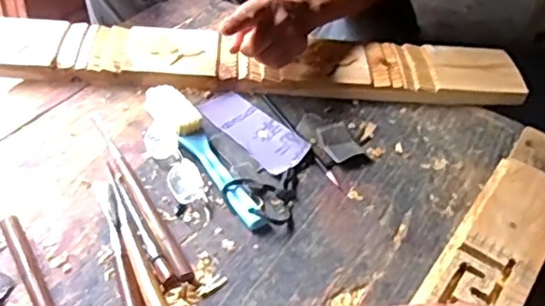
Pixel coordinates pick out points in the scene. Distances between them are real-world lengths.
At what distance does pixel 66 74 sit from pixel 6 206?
0.701ft

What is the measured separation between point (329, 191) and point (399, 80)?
0.20 m

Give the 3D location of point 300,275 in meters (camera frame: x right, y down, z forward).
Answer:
(0.027, 0.117, 0.591)

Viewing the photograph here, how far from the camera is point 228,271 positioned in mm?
587

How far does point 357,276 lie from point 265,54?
28.2 centimetres

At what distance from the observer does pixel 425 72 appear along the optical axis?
2.652ft

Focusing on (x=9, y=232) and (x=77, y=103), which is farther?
(x=77, y=103)

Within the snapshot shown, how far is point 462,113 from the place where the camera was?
2.619 feet

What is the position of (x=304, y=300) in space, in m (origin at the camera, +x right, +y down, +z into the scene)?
(0.029, 0.136, 0.568)

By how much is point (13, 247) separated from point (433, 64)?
561 millimetres

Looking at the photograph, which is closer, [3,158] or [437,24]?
[3,158]

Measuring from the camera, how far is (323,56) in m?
0.82

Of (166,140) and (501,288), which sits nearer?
(501,288)

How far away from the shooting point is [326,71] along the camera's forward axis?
2.649 ft

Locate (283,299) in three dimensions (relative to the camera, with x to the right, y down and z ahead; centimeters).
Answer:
(1.0, 13.5, 56.7)

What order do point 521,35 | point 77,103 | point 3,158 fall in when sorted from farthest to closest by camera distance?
point 521,35 → point 77,103 → point 3,158

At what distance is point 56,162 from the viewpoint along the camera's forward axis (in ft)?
2.19

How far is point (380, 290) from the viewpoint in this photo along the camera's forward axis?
0.58 m

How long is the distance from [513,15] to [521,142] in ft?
4.32

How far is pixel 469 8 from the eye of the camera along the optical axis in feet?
6.35

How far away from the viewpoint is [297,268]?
0.60 m

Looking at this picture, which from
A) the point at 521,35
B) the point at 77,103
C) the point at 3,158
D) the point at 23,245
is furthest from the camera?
the point at 521,35

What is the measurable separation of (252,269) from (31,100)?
360 mm
